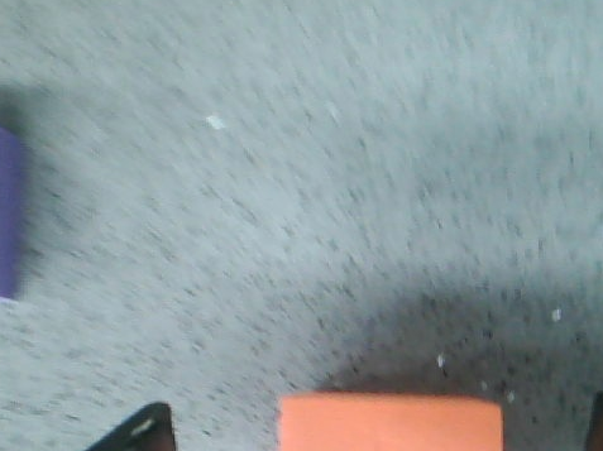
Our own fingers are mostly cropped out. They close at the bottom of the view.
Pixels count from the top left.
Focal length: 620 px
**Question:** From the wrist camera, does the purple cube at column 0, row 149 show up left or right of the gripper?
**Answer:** left

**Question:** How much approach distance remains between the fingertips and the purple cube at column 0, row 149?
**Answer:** 12.4cm

